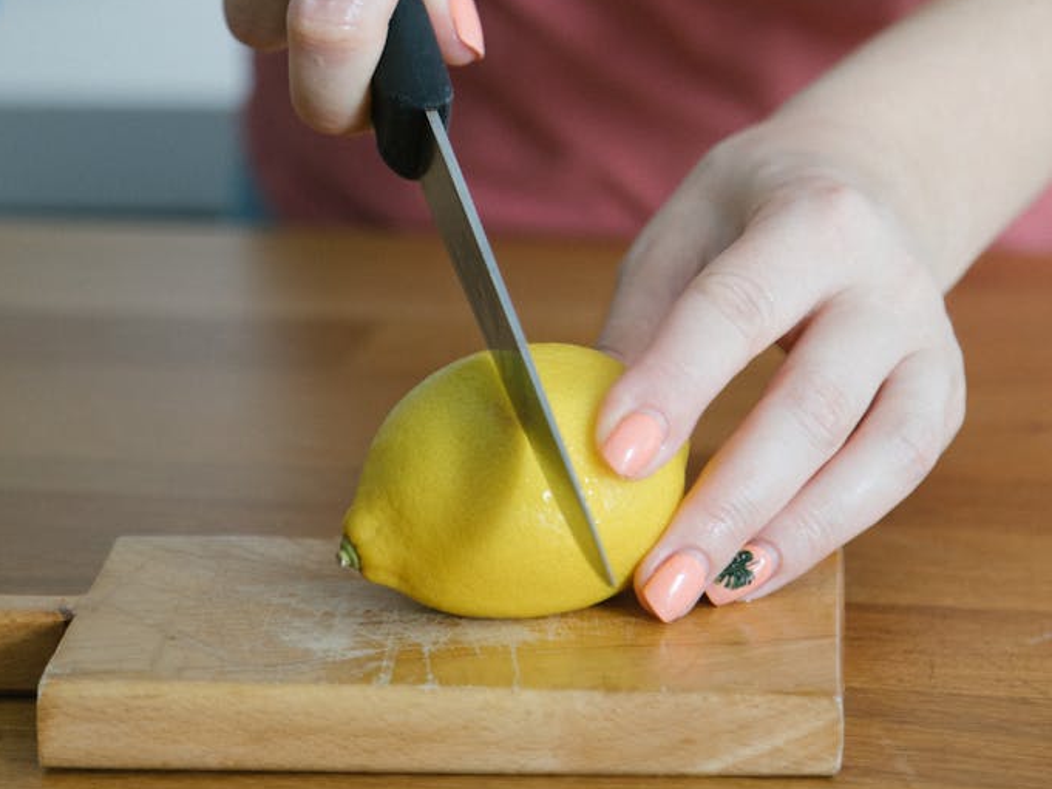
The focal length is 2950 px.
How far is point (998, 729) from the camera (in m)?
0.628
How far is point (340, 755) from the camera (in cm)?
62.4
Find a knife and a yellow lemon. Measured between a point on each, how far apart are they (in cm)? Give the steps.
Knife: at (468, 240), depth ~ 66.1 cm
Yellow lemon: at (498, 493), depth ~ 65.1 cm
Offset across the image ~ 5.6 cm
Depth offset = 66.1 - 65.1 = 1.0 cm
Straight-line distance = sqrt(offset across the image**2 + depth offset**2) = sqrt(5.6**2 + 1.0**2) = 5.7 cm
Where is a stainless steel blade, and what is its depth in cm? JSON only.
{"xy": [505, 337], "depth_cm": 65.3}
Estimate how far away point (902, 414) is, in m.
0.691
